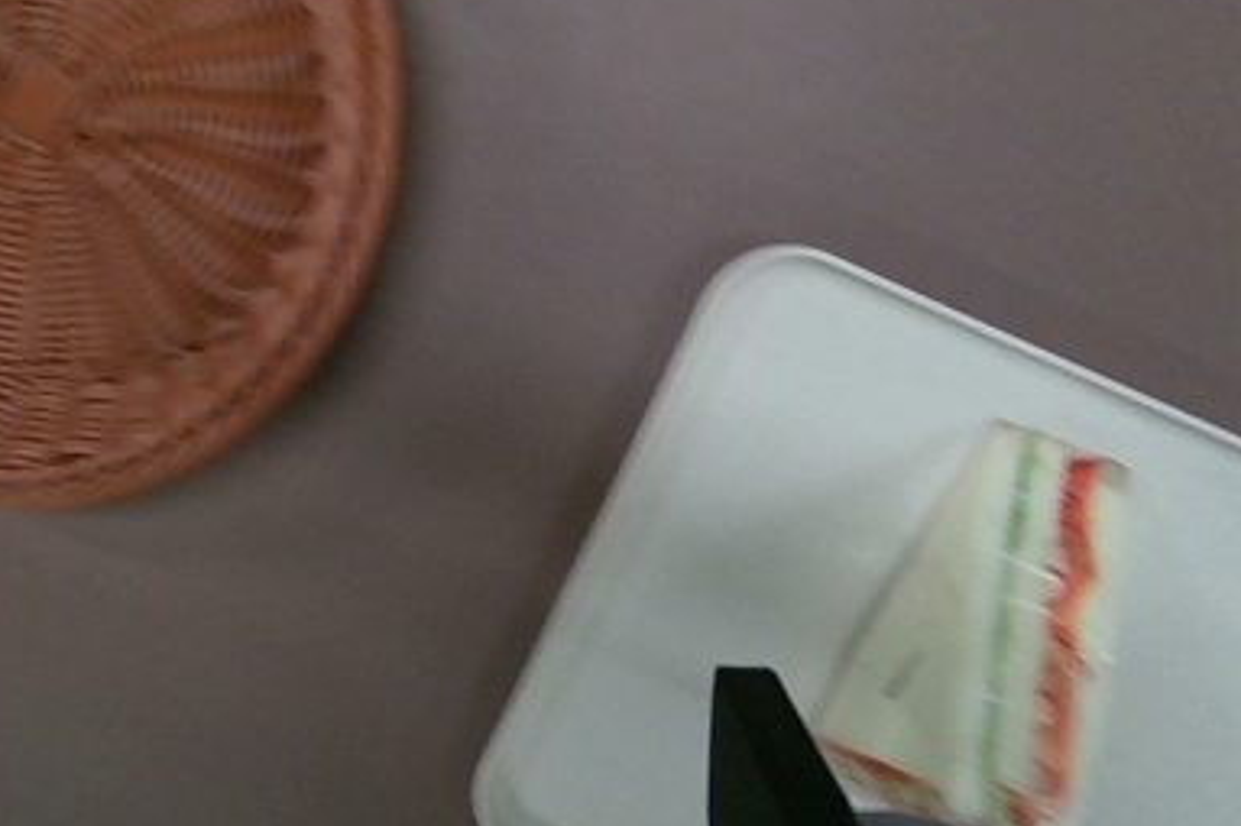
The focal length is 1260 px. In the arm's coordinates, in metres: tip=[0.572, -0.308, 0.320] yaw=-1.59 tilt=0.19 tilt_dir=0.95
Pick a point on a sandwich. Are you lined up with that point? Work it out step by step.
Sandwich: pixel (999, 626)
Where the gripper would land: (540, 365)
Offset right in the image ≈ 0.162 m
Offset up in the image ≈ -0.090 m
Image right, in the arm's axes = (cos(yaw), sin(yaw)) = (cos(-1.59), sin(-1.59)) = (-0.019, -1.000)
Image up, in the arm's axes = (-sin(yaw), cos(yaw)) = (1.000, -0.019)
Move = offset right * image right + offset up * image up = 0.162 * (-0.019, -1.000) + (-0.090) * (1.000, -0.019) = (-0.093, -0.160) m
Target = tip + move = (0.572, -0.308) + (-0.093, -0.160) = (0.479, -0.468) m
Distance to move = sqrt((-0.093)^2 + (-0.160)^2) = 0.185 m
Lined up (within 0.02 m)? 0.185 >= 0.02, so no
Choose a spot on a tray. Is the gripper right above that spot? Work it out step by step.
Tray: pixel (698, 558)
Where the gripper would land: (540, 365)
Offset right in the image ≈ 0.058 m
Offset up in the image ≈ -0.073 m
Image right, in the arm's axes = (cos(yaw), sin(yaw)) = (cos(-1.59), sin(-1.59)) = (-0.019, -1.000)
Image up, in the arm's axes = (-sin(yaw), cos(yaw)) = (1.000, -0.019)
Move = offset right * image right + offset up * image up = 0.058 * (-0.019, -1.000) + (-0.073) * (1.000, -0.019) = (-0.074, -0.057) m
Target = tip + move = (0.572, -0.308) + (-0.074, -0.057) = (0.498, -0.365) m
Distance to move = sqrt((-0.074)^2 + (-0.057)^2) = 0.093 m
Lined up (within 0.02 m)? 0.093 >= 0.02, so no
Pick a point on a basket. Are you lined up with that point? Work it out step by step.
Basket: pixel (17, 85)
Where the gripper would land: (540, 365)
Offset right in the image ≈ -0.201 m
Offset up in the image ≈ 0.110 m
Image right, in the arm's axes = (cos(yaw), sin(yaw)) = (cos(-1.59), sin(-1.59)) = (-0.019, -1.000)
Image up, in the arm's axes = (-sin(yaw), cos(yaw)) = (1.000, -0.019)
Move = offset right * image right + offset up * image up = -0.201 * (-0.019, -1.000) + 0.110 * (1.000, -0.019) = (0.114, 0.199) m
Target = tip + move = (0.572, -0.308) + (0.114, 0.199) = (0.686, -0.109) m
Distance to move = sqrt(0.114^2 + 0.199^2) = 0.229 m
Lined up (within 0.02 m)? 0.229 >= 0.02, so no
